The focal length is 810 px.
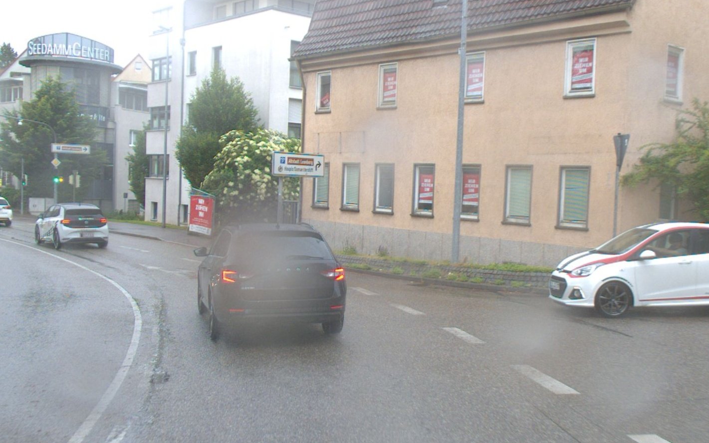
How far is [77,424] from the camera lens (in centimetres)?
637

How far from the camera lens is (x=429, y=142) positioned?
951 inches

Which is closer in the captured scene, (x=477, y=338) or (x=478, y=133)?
(x=477, y=338)

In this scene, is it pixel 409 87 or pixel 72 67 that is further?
pixel 72 67

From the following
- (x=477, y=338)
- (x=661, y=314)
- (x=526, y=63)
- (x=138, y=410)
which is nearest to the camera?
(x=138, y=410)

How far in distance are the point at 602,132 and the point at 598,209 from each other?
180 centimetres

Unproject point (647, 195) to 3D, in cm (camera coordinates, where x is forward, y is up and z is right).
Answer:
(1966, 62, 723)

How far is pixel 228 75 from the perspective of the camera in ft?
149

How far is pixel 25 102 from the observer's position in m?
75.6

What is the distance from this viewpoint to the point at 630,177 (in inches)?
751

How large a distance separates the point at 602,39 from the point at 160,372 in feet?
48.5

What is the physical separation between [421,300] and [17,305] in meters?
7.46

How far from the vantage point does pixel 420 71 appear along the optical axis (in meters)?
24.4

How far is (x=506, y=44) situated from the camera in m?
21.8

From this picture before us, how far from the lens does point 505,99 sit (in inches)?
863

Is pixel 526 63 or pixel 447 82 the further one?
pixel 447 82

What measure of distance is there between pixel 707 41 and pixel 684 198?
4.11m

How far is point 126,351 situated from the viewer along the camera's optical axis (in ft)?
32.9

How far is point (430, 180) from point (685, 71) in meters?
7.74

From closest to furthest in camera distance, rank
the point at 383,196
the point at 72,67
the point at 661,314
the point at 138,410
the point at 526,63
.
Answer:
the point at 138,410
the point at 661,314
the point at 526,63
the point at 383,196
the point at 72,67

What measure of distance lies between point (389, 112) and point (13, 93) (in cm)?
6248

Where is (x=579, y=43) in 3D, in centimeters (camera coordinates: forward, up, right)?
(2014, 428, 567)

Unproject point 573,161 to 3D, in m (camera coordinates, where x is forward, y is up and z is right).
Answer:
(20.21, 1.43, 5.55)
